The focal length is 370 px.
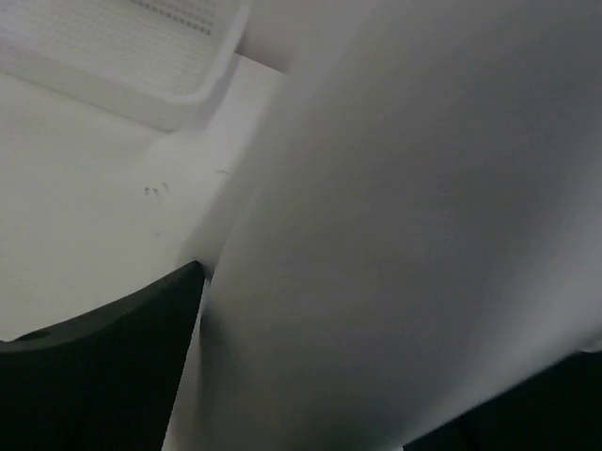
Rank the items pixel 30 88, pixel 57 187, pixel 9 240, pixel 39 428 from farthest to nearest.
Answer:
1. pixel 30 88
2. pixel 57 187
3. pixel 9 240
4. pixel 39 428

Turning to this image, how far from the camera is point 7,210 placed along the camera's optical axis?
37.9 cm

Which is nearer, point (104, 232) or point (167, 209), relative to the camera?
point (104, 232)

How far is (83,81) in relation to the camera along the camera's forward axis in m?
0.417

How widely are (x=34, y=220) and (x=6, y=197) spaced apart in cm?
3.8

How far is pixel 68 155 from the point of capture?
427mm

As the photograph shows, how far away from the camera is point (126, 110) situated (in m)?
0.454

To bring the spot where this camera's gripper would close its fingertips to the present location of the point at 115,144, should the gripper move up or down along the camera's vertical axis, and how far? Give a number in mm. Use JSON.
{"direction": "up", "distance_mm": 121}

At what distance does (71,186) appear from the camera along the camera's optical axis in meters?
0.413

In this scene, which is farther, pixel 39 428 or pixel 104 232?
pixel 104 232

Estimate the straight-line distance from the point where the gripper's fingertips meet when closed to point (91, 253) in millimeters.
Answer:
324

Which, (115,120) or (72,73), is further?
(115,120)

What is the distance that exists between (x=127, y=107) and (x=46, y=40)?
0.509 ft

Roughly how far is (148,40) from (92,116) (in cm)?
15.8

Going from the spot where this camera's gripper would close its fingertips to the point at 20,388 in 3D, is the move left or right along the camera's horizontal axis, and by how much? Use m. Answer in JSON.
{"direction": "left", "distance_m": 0.018}

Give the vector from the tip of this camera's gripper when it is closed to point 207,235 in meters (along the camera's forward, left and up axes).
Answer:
(0.296, 0.107, 0.009)

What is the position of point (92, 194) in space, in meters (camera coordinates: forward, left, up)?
(0.418, 0.237, 0.040)

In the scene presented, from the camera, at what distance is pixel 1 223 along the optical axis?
372 mm

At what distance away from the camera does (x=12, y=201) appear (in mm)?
385

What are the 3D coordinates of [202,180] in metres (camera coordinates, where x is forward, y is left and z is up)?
(0.474, 0.126, 0.062)

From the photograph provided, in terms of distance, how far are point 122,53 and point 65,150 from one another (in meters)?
0.176

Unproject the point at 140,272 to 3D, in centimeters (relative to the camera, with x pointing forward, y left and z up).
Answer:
(39.9, 17.4, -4.8)

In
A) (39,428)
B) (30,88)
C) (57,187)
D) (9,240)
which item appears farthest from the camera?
(30,88)

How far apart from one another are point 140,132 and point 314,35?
0.314 m

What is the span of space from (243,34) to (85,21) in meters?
0.227

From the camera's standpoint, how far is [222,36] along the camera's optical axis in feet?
1.709

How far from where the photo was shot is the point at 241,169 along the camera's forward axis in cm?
50.3
